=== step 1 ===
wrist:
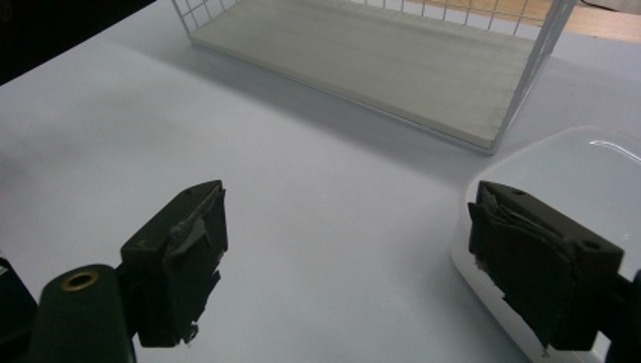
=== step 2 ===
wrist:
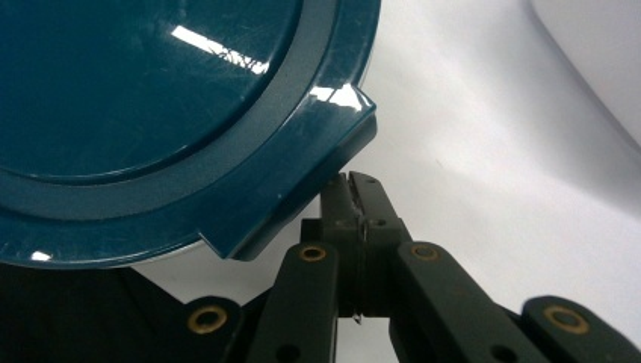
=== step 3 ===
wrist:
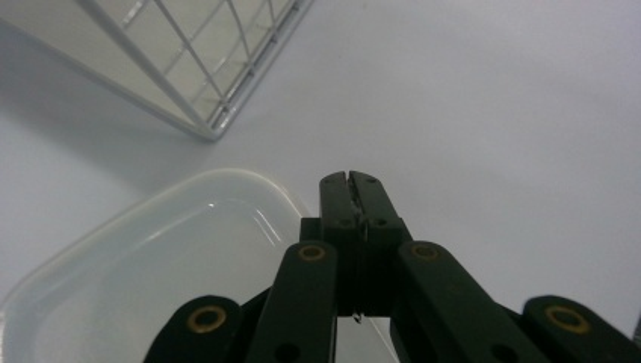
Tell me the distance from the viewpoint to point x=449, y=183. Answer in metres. Roughly 0.175 metres
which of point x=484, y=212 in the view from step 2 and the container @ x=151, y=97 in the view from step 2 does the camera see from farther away Point x=484, y=212 in the view from step 2
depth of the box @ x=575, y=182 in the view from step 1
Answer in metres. Roughly 0.245 metres
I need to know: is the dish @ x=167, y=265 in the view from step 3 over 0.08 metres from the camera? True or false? True
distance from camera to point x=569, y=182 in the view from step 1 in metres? Roughly 0.245 metres
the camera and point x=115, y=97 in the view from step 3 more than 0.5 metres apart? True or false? False
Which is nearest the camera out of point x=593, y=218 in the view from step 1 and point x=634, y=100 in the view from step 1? Point x=593, y=218 in the view from step 1
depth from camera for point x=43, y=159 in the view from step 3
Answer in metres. Roughly 0.187 metres
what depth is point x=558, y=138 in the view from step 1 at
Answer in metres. Roughly 0.268 metres
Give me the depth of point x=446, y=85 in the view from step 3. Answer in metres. Roughly 0.186 metres
